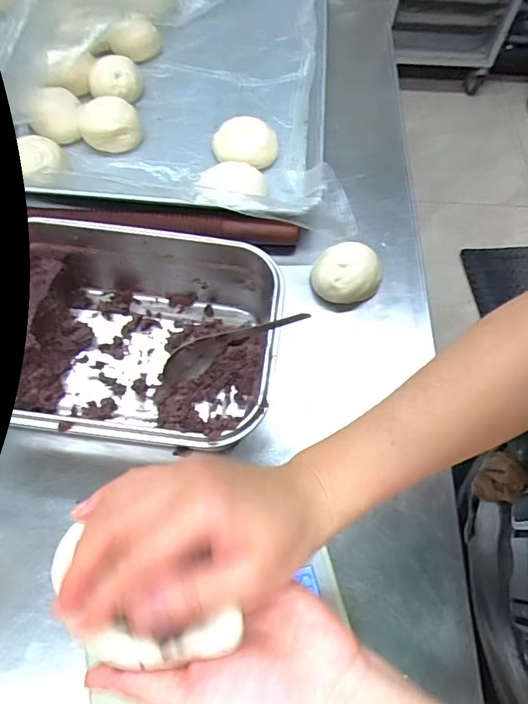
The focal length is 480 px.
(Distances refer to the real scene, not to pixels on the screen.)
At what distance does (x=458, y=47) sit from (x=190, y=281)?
2.172 metres

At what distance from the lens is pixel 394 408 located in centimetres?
29.6

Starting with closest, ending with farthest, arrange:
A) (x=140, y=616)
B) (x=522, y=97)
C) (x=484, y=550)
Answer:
1. (x=140, y=616)
2. (x=484, y=550)
3. (x=522, y=97)

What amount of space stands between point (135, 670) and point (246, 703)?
0.053 m

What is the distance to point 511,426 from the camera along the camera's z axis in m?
0.305

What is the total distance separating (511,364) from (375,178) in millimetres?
401

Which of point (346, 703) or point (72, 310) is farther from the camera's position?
point (72, 310)

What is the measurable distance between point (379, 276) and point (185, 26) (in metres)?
0.583

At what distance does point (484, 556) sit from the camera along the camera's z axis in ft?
1.212

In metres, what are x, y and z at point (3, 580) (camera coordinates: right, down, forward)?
(-0.218, 0.191, 0.399)

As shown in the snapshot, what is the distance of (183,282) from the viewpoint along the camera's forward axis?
1.647ft

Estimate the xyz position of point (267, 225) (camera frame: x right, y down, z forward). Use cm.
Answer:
(0.4, -14.1, 53.2)

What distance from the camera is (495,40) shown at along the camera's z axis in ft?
6.540

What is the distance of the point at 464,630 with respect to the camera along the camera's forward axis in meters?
0.382

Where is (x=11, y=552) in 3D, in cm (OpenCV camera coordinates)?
(-21.6, 17.1, 40.7)

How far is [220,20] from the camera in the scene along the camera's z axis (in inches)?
31.42

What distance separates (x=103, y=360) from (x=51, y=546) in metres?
0.177

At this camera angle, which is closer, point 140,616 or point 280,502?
point 140,616

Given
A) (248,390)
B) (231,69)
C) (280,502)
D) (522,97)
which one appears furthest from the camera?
(522,97)

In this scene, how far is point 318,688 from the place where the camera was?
8.52 inches

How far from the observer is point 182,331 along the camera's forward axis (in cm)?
50.0

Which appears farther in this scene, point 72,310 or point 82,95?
point 82,95

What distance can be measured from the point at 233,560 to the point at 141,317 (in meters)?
0.335
